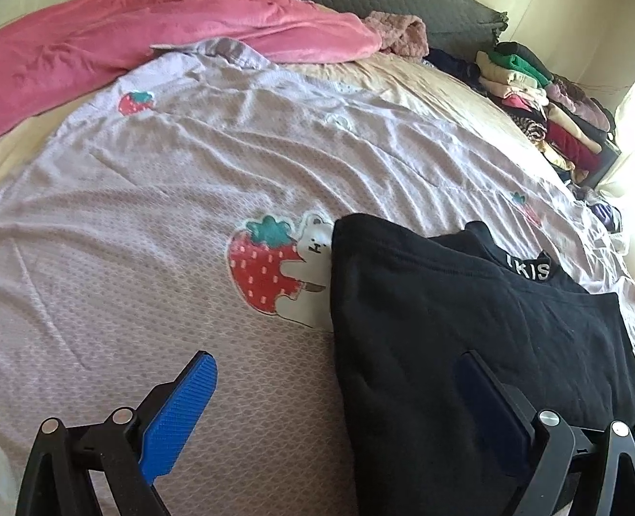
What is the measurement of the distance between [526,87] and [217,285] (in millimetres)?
1798

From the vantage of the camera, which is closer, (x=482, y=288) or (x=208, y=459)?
(x=208, y=459)

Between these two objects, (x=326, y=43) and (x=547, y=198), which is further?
(x=326, y=43)

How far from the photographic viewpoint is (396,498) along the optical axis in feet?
0.29

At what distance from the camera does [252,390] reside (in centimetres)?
13.3

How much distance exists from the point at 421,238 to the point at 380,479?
5.85 inches

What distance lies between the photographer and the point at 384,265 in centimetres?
17.1

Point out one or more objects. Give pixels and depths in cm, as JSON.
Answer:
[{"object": "folded black garment", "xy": [455, 333], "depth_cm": 16.0}]

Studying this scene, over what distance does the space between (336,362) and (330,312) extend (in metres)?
0.03

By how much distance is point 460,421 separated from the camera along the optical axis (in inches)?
4.60

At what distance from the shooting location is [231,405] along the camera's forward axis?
12.5 cm

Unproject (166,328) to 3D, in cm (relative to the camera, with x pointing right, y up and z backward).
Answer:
(-8.1, -3.7, -14.1)

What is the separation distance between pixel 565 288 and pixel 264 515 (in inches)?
14.55

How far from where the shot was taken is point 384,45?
1088mm

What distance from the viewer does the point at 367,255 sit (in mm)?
173

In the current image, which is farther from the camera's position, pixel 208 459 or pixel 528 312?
pixel 528 312

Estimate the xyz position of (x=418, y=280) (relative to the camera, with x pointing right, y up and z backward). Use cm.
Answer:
(6.1, -1.3, -17.3)

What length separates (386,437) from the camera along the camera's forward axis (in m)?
0.11
